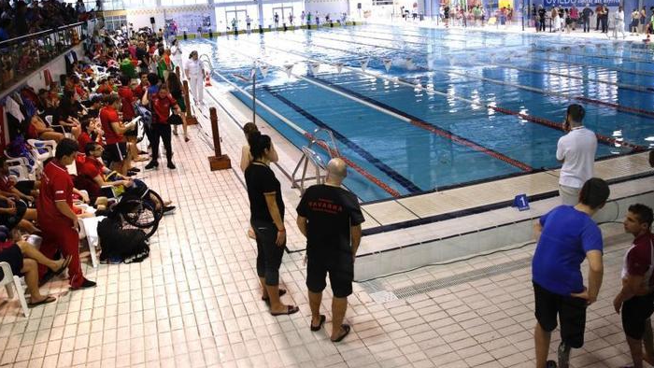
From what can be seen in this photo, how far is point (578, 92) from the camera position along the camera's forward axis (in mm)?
13538

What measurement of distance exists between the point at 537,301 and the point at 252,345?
189 centimetres

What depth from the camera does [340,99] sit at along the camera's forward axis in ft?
47.7

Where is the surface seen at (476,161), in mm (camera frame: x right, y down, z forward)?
(2054, -315, 8605)

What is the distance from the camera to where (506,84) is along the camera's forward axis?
15.0m

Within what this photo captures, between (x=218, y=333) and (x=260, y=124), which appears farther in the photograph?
(x=260, y=124)

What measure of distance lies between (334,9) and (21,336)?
4145cm

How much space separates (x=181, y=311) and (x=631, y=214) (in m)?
3.21

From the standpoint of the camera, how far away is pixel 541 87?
14.5 meters

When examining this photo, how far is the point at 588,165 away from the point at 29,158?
266 inches

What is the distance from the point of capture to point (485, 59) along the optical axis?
1978 cm

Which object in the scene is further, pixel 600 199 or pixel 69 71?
pixel 69 71

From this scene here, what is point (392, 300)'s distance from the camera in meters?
4.86

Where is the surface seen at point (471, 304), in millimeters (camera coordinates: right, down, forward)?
(1077, 895, 4719)

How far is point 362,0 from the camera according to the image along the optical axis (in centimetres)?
3248

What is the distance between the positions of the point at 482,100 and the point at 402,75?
15.5 feet

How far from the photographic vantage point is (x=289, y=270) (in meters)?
5.44

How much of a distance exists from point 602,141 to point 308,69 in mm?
12284

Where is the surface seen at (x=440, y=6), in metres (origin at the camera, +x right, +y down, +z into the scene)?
(6.30, -9.88, 34.61)

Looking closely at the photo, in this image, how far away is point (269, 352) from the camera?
13.8ft

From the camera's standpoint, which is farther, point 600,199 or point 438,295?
point 438,295

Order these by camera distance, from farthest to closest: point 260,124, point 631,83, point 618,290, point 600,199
point 631,83
point 260,124
point 618,290
point 600,199

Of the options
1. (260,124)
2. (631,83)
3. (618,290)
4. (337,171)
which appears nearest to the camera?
(337,171)
